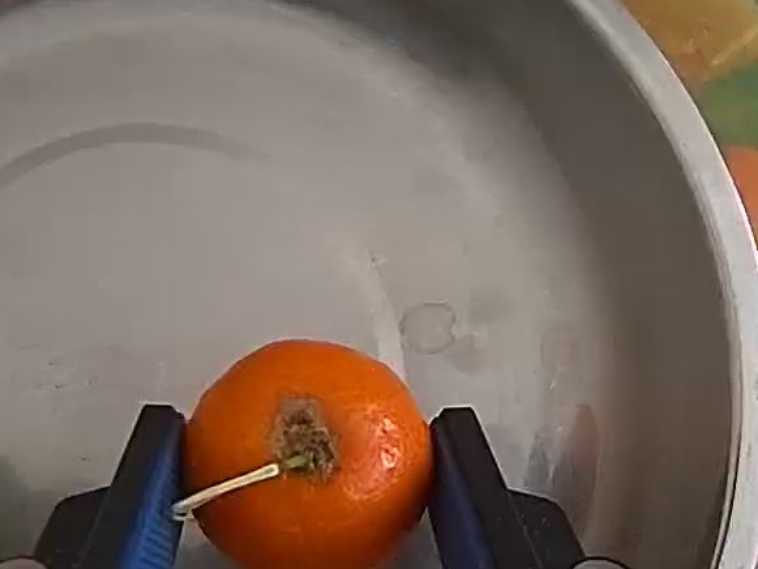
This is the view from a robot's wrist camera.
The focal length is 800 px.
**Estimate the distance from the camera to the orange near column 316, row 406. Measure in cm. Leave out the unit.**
10.7

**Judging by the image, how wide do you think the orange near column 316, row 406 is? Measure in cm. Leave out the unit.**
3.4

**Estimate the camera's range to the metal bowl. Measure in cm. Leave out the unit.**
17.6

